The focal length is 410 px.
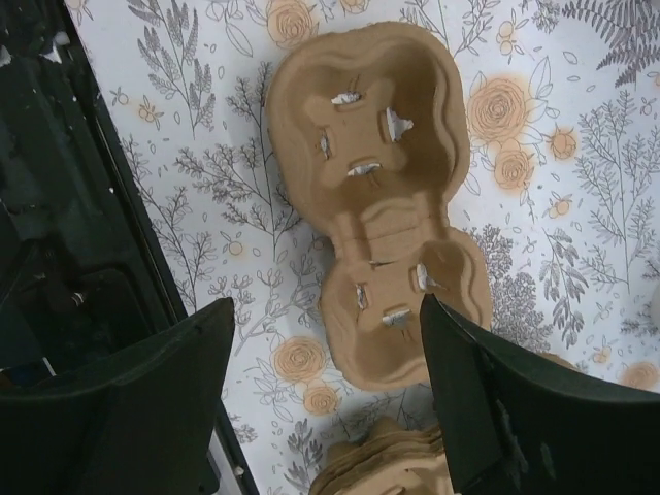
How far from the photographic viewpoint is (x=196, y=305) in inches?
10.86

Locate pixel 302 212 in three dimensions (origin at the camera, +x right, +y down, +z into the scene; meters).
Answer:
(-0.015, -0.021, 0.221)

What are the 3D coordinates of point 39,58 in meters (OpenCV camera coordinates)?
(-0.159, -0.106, 0.220)

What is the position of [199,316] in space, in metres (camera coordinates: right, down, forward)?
(-0.039, 0.019, 0.120)

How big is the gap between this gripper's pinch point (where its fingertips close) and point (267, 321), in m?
0.15

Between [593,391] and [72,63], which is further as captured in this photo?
[72,63]

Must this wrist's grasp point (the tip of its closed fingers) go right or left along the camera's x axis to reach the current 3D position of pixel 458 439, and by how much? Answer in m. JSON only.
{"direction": "right", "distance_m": 0.034}

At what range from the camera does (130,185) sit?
246mm

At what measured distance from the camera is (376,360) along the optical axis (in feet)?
0.90

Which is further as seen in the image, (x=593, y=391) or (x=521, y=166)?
(x=521, y=166)

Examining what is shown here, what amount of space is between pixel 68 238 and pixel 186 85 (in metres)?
0.12

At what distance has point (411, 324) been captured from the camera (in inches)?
11.52

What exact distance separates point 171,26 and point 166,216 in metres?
0.11

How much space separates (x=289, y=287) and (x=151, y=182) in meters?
0.11

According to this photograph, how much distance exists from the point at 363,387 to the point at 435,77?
18.9cm

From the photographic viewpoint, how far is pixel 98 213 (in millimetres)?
248

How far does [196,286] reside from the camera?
27.1cm

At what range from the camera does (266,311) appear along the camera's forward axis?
0.28 m

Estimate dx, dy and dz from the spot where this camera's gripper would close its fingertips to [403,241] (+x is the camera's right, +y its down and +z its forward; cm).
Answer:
(4.4, -2.5, 8.7)

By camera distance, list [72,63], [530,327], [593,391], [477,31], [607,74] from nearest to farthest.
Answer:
[593,391]
[72,63]
[477,31]
[607,74]
[530,327]

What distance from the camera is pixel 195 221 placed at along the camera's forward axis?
258 millimetres

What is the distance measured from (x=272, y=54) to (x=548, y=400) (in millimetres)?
232

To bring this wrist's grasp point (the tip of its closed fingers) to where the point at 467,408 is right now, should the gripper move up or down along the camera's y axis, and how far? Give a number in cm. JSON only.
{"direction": "down", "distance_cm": 1.8}

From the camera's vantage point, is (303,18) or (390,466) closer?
(303,18)

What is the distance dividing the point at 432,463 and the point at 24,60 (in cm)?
34.0

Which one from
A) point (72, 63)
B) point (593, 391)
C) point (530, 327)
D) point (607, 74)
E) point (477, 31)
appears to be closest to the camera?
point (593, 391)

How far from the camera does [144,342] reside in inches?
3.92
